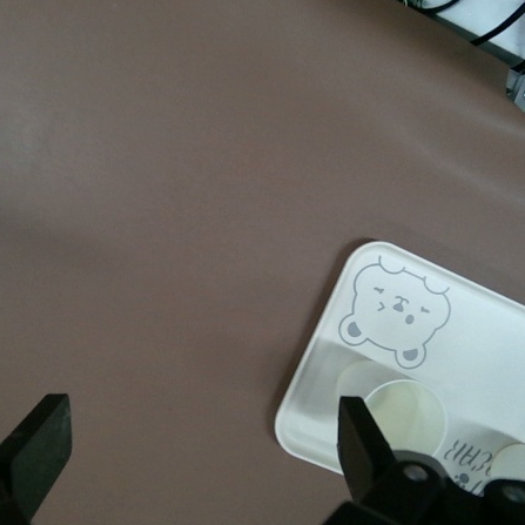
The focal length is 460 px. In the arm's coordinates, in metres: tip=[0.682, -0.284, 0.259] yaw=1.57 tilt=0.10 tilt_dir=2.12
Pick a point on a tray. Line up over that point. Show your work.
Tray: pixel (511, 349)
Spot straight below the gripper: (198, 305)
Gap right in the picture ~ 0.310 m
Gap up in the picture ~ -0.055 m
Picture right, in the arm's axes = (cos(yaw), sin(yaw)) = (cos(1.57), sin(1.57)) = (0.001, 1.000)
Picture up, in the arm's axes = (-sin(yaw), cos(yaw)) = (-1.000, 0.001)
Move = gap right * picture right + gap up * picture up = 0.310 * (0.001, 1.000) + (-0.055) * (-1.000, 0.001) = (0.055, 0.310) m
New position = tip + move = (0.682, -0.284) + (0.055, 0.310) = (0.737, 0.026) m
Length of the move = sqrt(0.055**2 + 0.310**2) = 0.315 m
Lined up before the move (within 0.02 m)? 0.315 >= 0.02, so no
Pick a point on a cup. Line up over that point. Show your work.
Cup: pixel (401, 408)
Spot straight below the gripper: (198, 305)
Gap right in the picture ~ 0.180 m
Gap up in the picture ~ -0.095 m
Picture right, in the arm's axes = (cos(yaw), sin(yaw)) = (cos(1.57), sin(1.57)) = (0.001, 1.000)
Picture up, in the arm's axes = (-sin(yaw), cos(yaw)) = (-1.000, 0.001)
Move = gap right * picture right + gap up * picture up = 0.180 * (0.001, 1.000) + (-0.095) * (-1.000, 0.001) = (0.095, 0.180) m
New position = tip + move = (0.682, -0.284) + (0.095, 0.180) = (0.777, -0.104) m
Length of the move = sqrt(0.095**2 + 0.180**2) = 0.204 m
Lined up before the move (within 0.02 m)? 0.204 >= 0.02, so no
